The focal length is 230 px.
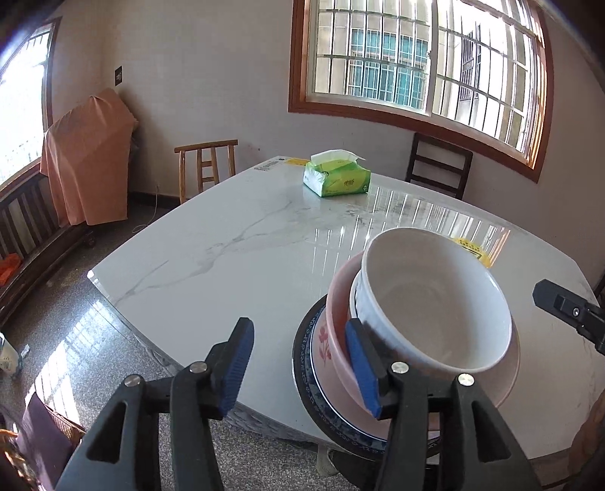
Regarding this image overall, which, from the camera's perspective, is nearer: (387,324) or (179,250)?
(387,324)

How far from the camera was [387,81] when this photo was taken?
98.0 cm

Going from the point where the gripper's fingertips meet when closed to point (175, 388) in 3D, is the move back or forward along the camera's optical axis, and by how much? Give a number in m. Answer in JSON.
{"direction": "back", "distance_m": 0.069}

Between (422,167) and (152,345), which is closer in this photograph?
(152,345)

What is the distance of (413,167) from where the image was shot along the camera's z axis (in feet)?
3.39

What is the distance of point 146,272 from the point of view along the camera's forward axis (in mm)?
294

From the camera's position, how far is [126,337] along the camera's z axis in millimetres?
910

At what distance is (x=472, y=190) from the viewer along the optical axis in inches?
38.24

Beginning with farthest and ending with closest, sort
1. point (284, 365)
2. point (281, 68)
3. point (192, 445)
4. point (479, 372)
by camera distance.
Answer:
point (281, 68), point (284, 365), point (479, 372), point (192, 445)

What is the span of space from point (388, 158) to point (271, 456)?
144.5 cm

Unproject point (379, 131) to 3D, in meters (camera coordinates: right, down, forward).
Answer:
(0.418, -0.673, 1.016)

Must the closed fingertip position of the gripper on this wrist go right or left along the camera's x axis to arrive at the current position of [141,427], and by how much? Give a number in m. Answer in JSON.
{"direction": "left", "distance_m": 0.047}

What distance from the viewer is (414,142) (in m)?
0.96

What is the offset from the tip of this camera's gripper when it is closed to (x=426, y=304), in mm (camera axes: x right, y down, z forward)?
(95, -2, 21)

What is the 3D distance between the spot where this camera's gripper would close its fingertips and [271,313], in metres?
0.13

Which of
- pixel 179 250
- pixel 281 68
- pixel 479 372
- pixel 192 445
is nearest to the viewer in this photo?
pixel 192 445

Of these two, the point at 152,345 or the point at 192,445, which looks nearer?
the point at 192,445

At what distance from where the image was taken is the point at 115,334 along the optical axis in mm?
902

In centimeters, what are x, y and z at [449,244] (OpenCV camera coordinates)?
(11.4, -1.3, 14.9)

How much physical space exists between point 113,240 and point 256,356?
80.73 inches

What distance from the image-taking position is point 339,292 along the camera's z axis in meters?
0.15

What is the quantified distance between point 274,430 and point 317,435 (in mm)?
44

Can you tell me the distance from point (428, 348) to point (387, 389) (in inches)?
3.59

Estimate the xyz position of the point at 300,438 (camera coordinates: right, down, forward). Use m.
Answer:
(0.002, 0.158, 0.163)

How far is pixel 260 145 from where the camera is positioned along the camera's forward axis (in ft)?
4.26

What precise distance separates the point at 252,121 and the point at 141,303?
4.344 feet

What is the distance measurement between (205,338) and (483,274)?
0.867ft
